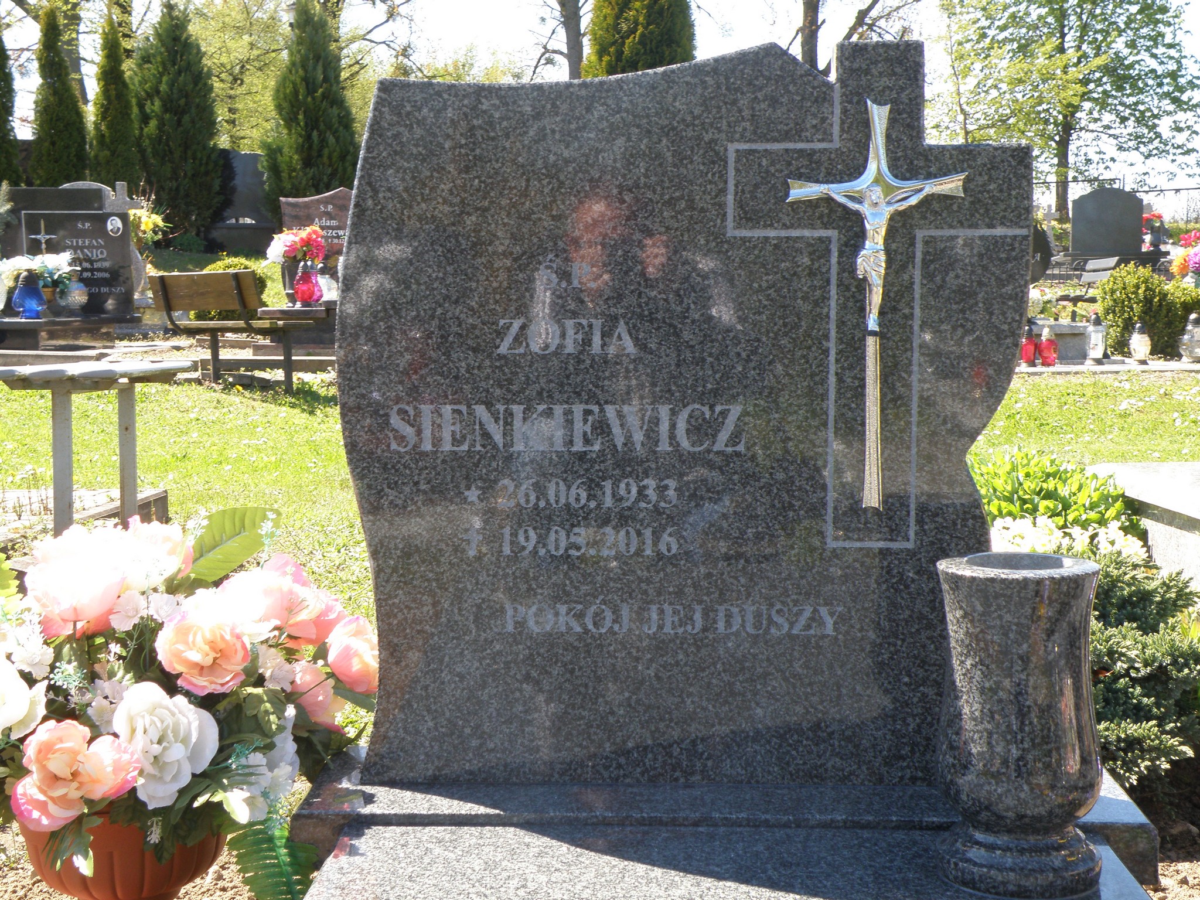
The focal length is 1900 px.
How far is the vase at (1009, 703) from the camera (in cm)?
183.5
